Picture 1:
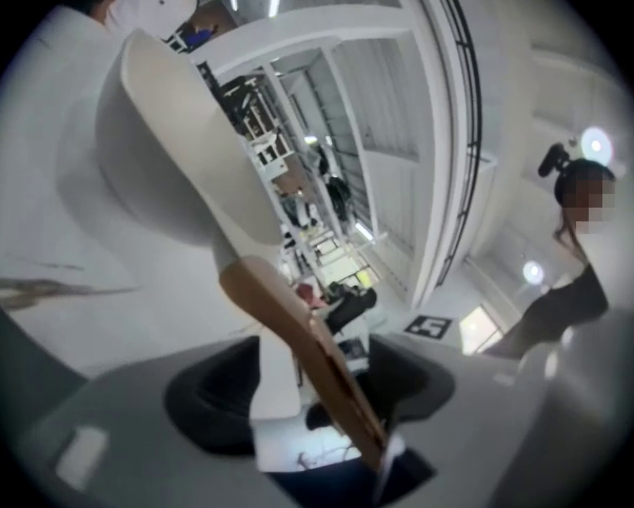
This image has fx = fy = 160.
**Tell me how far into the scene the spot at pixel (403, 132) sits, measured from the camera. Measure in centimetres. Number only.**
165

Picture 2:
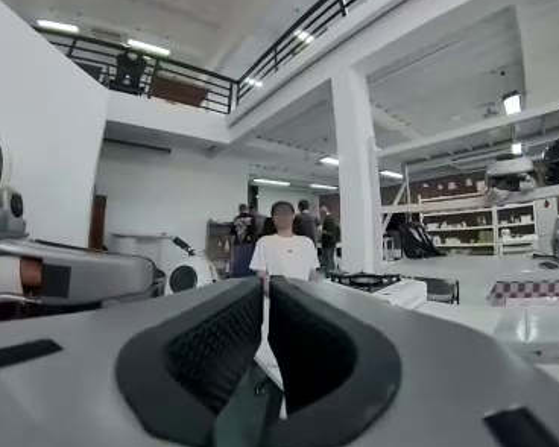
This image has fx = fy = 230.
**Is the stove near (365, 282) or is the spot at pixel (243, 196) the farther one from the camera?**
spot at pixel (243, 196)

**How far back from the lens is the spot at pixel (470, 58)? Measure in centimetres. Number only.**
154

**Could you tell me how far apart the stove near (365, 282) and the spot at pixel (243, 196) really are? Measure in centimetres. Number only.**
451

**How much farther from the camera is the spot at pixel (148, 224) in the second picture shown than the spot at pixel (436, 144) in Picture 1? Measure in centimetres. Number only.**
283

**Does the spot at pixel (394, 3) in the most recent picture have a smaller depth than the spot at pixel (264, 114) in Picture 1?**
yes

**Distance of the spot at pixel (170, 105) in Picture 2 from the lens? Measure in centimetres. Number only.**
298

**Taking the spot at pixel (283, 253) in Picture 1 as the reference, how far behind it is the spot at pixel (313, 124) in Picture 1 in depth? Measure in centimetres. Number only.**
196

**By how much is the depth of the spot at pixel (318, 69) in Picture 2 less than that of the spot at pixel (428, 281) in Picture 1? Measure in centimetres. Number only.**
104

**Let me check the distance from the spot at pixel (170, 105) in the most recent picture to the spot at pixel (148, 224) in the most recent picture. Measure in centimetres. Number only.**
223

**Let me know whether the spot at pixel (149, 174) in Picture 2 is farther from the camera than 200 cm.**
yes

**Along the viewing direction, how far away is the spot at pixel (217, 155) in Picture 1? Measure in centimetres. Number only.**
23

